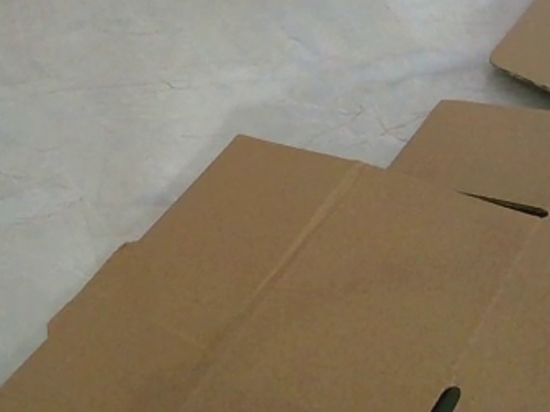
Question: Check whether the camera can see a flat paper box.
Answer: Yes

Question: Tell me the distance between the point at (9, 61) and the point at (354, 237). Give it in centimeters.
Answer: 18.2

